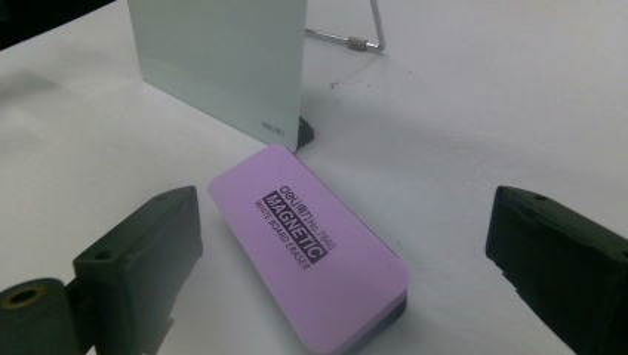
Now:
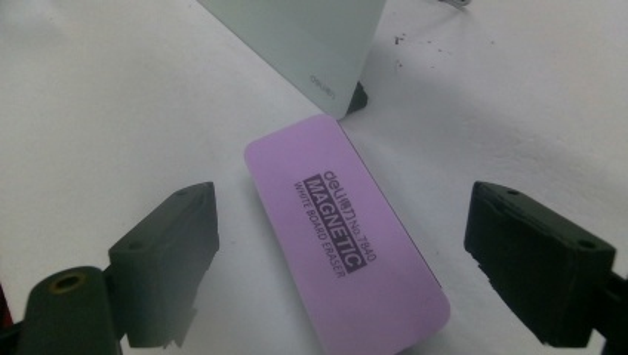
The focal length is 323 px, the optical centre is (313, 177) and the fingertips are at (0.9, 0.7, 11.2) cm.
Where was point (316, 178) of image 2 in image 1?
[273, 194]
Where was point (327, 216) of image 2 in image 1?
[287, 221]
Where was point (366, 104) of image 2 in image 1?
[314, 137]
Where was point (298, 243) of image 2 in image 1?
[264, 250]
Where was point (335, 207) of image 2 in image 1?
[293, 213]
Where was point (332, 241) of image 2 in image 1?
[294, 241]
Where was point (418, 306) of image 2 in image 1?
[380, 277]
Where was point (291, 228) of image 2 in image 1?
[255, 239]
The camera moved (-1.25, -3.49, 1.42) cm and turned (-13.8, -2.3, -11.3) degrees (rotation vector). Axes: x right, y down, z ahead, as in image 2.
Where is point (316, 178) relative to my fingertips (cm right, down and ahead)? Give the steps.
Match in image 1: (273, 194)
Lens distortion: small
Without the rotation = (273, 194) rotated by (13.8, 2.3, 11.3) degrees = (291, 109)
Shift in y = 109 - 178 = -69 px
Pixels from centre = 109 - 177 = -68 px
Depth = (focal length * move down - pixels from centre * move ahead) / shift = (323 * (-3.49) - (-68) * 1.42) / (-69) = (-1127.27 - (-96.56)) / (-69) = -1030.71 / (-69) = 14.9 cm
Right of the camera = (x - centre x) * depth / focal length = (316 - 313) * 14.9 / 323 = 0.1 cm
Down from the camera = (y - centre y) * depth / focal length = (178 - 177) * 14.9 / 323 = 0.0 cm
From the fingertips = (right, down, depth) - fingertips = (0.1, 0.0, 14.9) - (0.9, 0.7, 11.2) = (-0.8, -0.7, 3.7) cm
Is that point where the fingertips would close? no
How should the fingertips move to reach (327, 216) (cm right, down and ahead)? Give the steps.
Match in image 1: (287, 221)
Lens distortion: small
Without the rotation = (287, 221) rotated by (13.8, 2.3, 11.3) degrees = (300, 139)
Shift in y = 139 - 216 = -77 px
Pixels from centre = 139 - 177 = -38 px
Depth = (focal length * move down - pixels from centre * move ahead) / shift = (323 * (-3.49) - (-38) * 1.42) / (-77) = (-1127.27 - (-53.96)) / (-77) = -1073.31 / (-77) = 13.9 cm
Right of the camera = (x - centre x) * depth / focal length = (327 - 313) * 13.9 / 323 = 0.6 cm
Down from the camera = (y - centre y) * depth / focal length = (216 - 177) * 13.9 / 323 = 1.7 cm
From the fingertips = (right, down, depth) - fingertips = (0.6, 1.7, 13.9) - (0.9, 0.7, 11.2) = (-0.3, 1.0, 2.7) cm
Is that point where the fingertips would close? no
